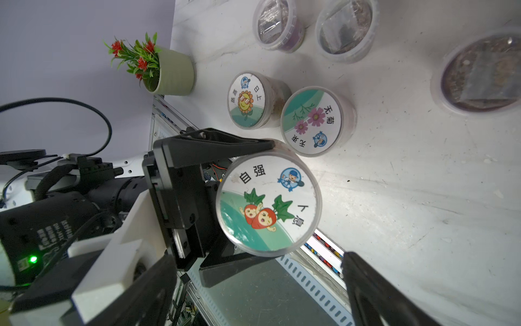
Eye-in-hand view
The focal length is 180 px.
fingertips—the sunflower-lidded jar near <259, 94> distance? -> 22.4 centimeters.
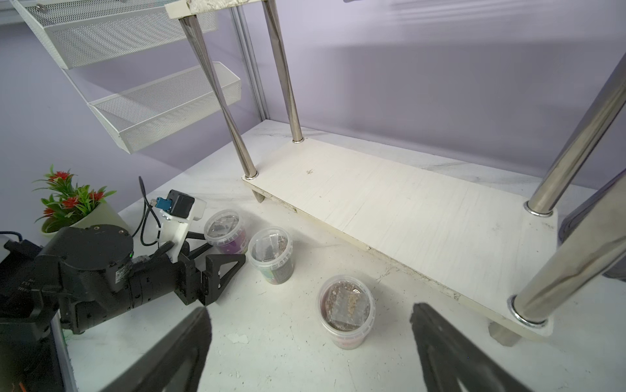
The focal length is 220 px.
fingertips—the purple-labelled seed container near <225, 230> distance? -> 33.1 centimeters.
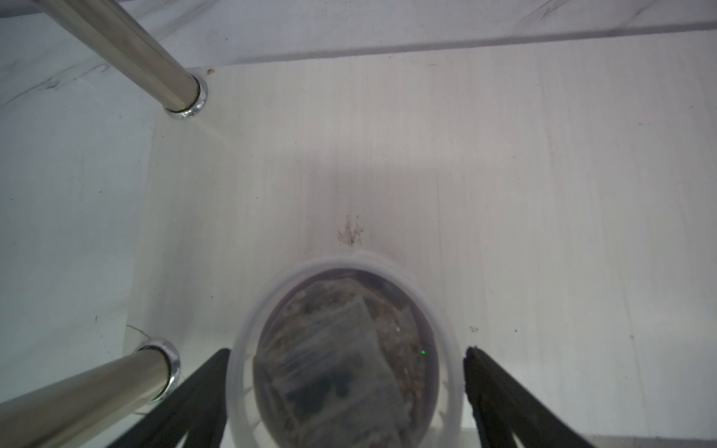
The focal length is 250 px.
fingertips—the shiny metal leg near <98, 21> distance? -> 17.2 centimeters.
